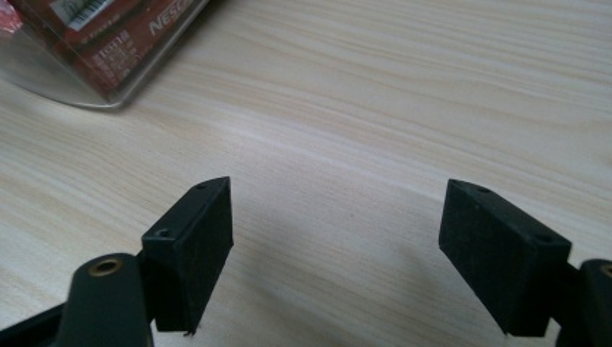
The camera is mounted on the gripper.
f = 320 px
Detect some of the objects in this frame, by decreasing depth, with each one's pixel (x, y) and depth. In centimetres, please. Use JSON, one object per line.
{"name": "brown Nescafe box", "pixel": [111, 60], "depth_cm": 13.2}
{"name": "clear plastic container", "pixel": [87, 54], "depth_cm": 12.2}

